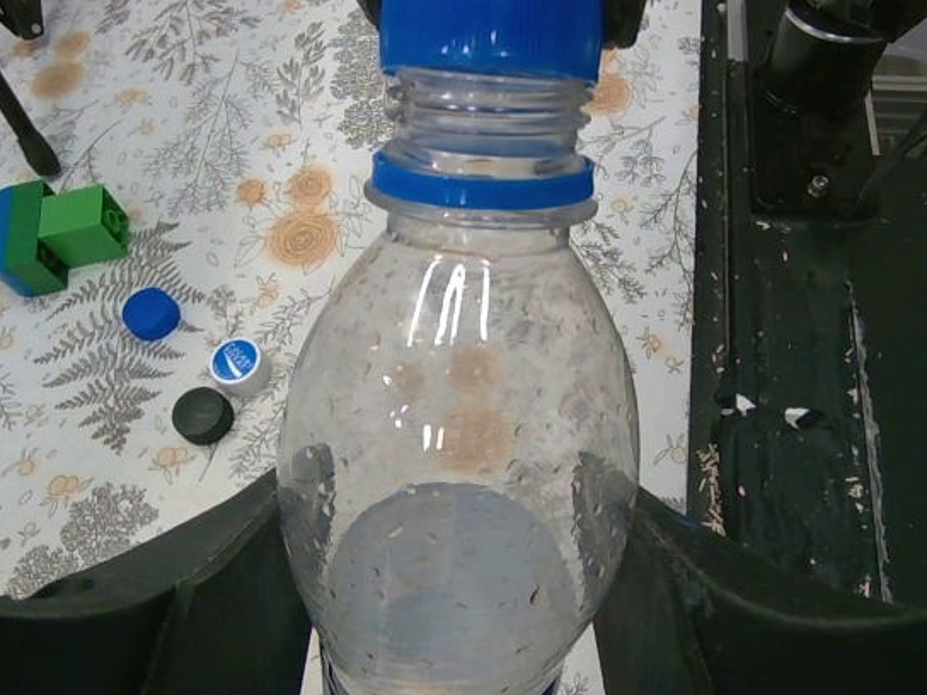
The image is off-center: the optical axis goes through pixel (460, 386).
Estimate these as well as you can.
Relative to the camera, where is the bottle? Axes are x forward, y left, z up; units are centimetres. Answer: (8.7, 0.0, -1.0)
